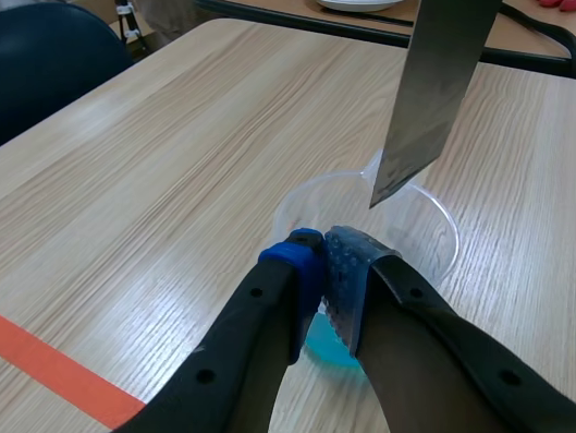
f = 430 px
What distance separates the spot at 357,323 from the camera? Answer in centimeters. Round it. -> 10 centimeters
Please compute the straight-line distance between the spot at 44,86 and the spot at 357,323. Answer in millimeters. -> 560 millimeters
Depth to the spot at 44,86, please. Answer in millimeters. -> 526 millimeters
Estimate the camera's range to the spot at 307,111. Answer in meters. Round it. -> 0.47 meters
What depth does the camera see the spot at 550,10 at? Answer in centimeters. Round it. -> 64 centimeters
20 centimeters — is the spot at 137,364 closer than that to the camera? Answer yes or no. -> no
